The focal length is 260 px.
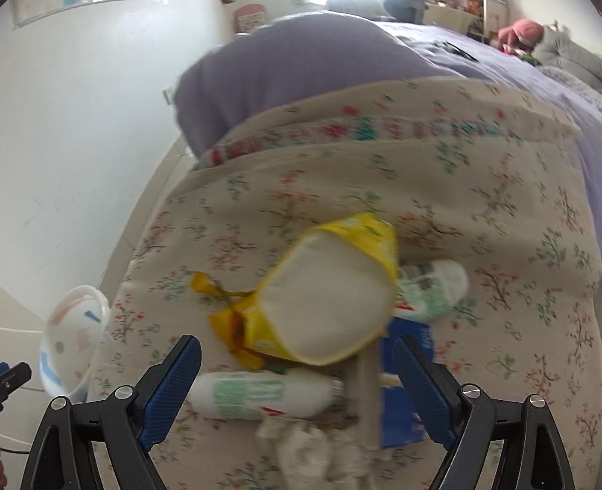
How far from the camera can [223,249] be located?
0.931ft

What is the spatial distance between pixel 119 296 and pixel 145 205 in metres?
0.755

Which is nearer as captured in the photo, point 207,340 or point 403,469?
point 403,469

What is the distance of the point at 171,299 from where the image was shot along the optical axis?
0.255 metres

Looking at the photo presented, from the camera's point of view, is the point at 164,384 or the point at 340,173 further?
the point at 340,173

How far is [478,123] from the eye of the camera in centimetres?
17.5

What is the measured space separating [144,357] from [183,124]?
256 mm

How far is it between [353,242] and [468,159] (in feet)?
0.432

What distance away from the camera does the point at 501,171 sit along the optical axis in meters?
0.179

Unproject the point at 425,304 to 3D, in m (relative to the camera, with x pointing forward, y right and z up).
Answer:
(0.196, 0.103, -0.047)

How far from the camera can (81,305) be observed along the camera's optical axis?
1.057ft

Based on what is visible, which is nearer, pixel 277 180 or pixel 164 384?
pixel 164 384

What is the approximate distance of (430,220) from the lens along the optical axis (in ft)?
0.632

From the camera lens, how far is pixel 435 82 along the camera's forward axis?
16.9cm

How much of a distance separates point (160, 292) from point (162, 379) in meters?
0.222

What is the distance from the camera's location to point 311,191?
220 mm

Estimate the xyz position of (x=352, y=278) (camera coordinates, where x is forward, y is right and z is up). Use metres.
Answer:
(0.156, 0.031, -0.020)

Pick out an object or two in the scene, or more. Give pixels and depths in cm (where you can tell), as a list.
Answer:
- white bottle (253,393): 15.9 cm
- crumpled tissue (317,453): 12.1 cm
- blue box (402,395)
- purple blanket (317,71): 18.6 cm
- yellow wrapper (321,295): 15.8 cm
- floral cover (509,308): 19.6 cm
